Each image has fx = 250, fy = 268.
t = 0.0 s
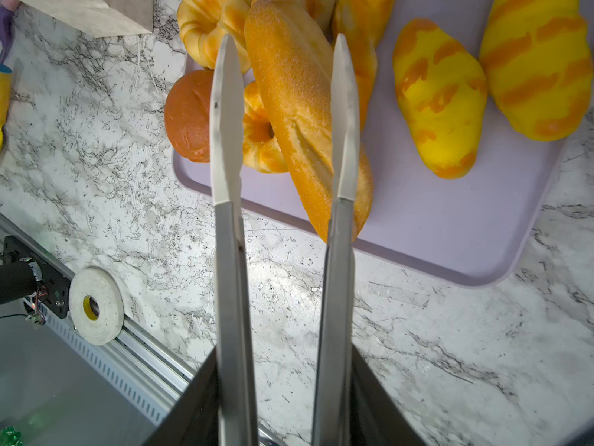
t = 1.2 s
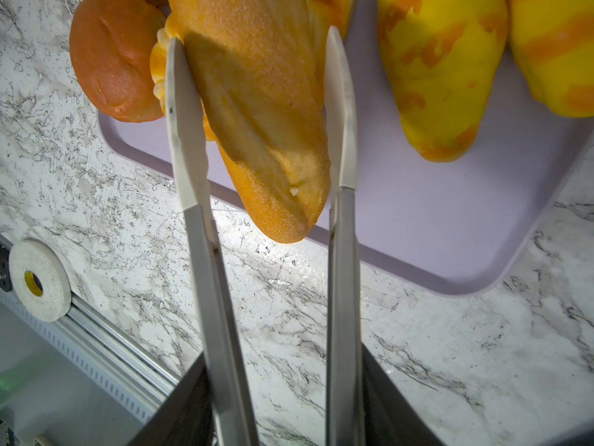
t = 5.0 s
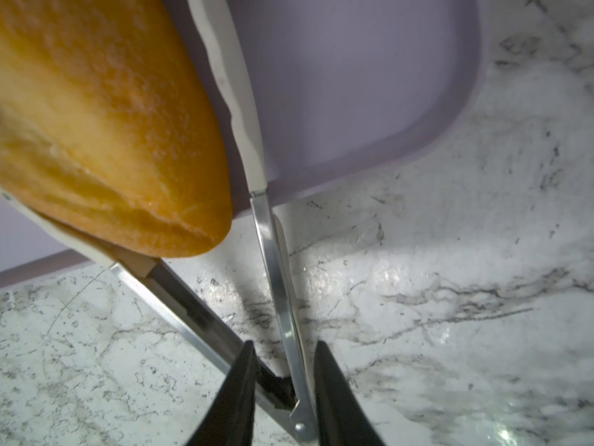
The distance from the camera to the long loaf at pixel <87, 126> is 0.059 m.
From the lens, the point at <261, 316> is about 0.146 m away.
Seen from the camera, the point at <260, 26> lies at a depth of 0.100 m.
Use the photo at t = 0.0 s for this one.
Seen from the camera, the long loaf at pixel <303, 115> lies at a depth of 0.173 m.
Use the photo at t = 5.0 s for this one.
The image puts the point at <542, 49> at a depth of 0.098 m.
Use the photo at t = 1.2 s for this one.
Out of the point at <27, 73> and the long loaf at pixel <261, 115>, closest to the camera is the long loaf at pixel <261, 115>.
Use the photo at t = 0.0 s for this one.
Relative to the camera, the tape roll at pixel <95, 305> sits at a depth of 0.422 m.
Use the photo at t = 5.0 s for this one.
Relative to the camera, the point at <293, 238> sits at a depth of 0.130 m.
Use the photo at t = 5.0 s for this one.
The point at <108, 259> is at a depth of 0.088 m.
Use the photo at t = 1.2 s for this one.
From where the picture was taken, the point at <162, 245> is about 0.282 m away.
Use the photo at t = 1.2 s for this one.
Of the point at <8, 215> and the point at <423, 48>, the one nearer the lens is the point at <423, 48>.
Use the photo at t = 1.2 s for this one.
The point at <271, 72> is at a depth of 0.112 m.
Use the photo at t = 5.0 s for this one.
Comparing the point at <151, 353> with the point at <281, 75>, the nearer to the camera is the point at <281, 75>.
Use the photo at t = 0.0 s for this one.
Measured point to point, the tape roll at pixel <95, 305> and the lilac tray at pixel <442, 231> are 0.534 m apart.
